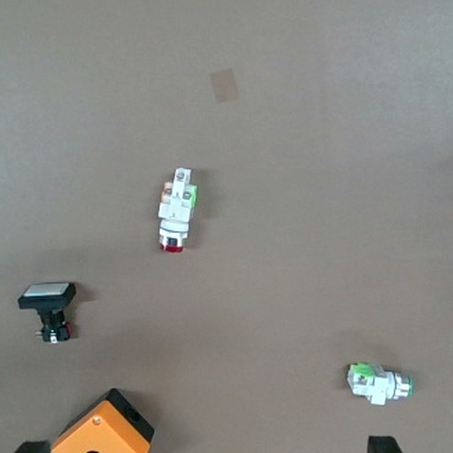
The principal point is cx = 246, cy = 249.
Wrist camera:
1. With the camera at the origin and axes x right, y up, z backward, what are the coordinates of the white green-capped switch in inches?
(5.2, -5.3, -21.4)
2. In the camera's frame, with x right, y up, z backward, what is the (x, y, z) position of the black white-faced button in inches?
(-7.8, -2.3, -21.1)
